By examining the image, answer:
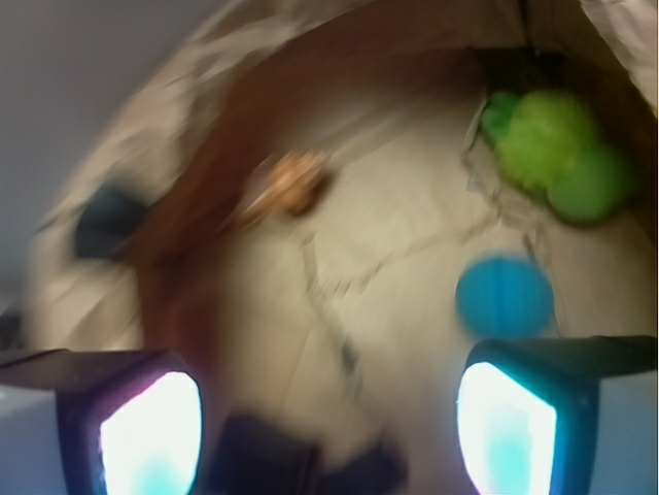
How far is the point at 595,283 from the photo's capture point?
15.0 cm

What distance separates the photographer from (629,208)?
0.481 feet

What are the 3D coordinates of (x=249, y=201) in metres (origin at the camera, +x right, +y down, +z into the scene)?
(-0.037, -0.030, 0.201)

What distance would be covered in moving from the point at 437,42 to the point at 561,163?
7.6cm

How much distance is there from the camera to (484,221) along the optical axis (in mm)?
174

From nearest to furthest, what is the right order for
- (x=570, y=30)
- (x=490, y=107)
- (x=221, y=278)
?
(x=570, y=30) < (x=490, y=107) < (x=221, y=278)

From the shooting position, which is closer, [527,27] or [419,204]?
[527,27]

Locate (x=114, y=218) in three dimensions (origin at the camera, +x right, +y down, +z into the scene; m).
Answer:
(-0.076, -0.013, 0.127)

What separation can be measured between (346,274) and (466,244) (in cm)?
6.5

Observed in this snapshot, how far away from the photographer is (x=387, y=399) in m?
0.17

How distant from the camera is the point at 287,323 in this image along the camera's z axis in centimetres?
19.4

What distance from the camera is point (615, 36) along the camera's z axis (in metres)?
0.09

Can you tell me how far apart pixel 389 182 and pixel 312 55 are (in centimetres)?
7.7

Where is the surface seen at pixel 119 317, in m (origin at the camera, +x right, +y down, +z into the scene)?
(-0.071, 0.024, 0.122)

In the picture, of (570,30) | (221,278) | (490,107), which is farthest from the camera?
(221,278)

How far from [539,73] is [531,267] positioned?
0.09 m

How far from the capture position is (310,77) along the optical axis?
0.584ft

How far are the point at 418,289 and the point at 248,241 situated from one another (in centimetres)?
10.4

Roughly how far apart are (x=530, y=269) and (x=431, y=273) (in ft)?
0.16

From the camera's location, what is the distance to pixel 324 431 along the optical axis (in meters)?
0.17

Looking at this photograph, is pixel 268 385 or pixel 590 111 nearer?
pixel 590 111

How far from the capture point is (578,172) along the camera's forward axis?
0.451 ft

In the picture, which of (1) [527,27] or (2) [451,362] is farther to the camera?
(2) [451,362]
